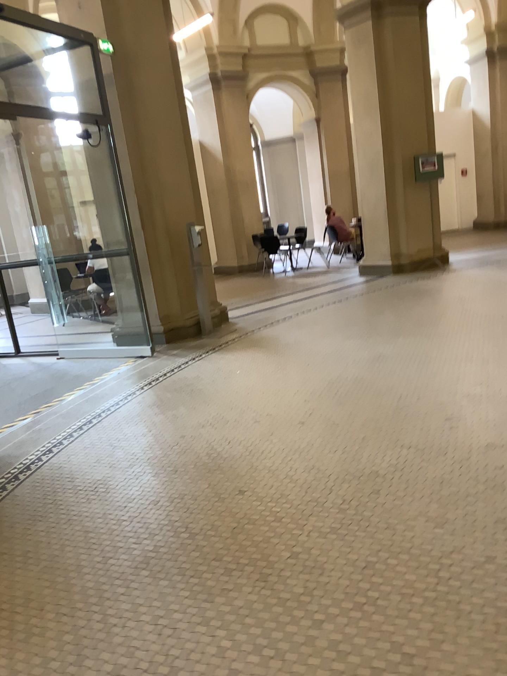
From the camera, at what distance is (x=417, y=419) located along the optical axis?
345cm

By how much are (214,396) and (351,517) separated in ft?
6.72

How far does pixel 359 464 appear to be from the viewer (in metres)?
3.00

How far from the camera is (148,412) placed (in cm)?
427

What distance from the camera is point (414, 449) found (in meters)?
3.08

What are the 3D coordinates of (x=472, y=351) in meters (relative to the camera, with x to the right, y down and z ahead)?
(1.78, 0.12, 4.57)

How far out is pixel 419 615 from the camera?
1.90 m

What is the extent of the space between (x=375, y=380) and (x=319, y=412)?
26.5 inches

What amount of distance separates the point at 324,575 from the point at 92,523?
4.10 ft

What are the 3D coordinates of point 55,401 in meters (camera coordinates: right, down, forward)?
(-1.73, 0.57, 4.87)

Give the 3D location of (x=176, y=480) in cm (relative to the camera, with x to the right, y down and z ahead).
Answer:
(-43, 80, 311)

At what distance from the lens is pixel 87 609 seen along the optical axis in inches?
85.4

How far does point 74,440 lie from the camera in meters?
3.90

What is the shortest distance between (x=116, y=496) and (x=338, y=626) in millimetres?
1528

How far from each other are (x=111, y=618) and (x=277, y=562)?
67 cm

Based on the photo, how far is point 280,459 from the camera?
10.5 feet

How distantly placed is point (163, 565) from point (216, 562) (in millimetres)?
230

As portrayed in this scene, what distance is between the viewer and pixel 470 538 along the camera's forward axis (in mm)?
2260
